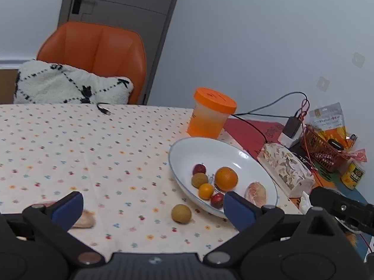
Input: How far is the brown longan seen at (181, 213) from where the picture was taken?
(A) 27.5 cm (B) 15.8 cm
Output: (A) 27.5 cm
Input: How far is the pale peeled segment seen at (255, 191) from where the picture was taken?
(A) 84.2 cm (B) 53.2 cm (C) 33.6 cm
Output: (C) 33.6 cm
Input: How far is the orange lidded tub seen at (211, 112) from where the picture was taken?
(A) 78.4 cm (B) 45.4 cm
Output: (B) 45.4 cm
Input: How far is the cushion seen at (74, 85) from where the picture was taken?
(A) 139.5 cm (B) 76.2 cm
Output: (B) 76.2 cm
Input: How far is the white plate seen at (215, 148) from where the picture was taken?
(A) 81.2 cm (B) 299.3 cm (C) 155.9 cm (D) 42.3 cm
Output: (D) 42.3 cm
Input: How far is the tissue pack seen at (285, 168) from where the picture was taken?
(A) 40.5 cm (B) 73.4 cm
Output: (A) 40.5 cm
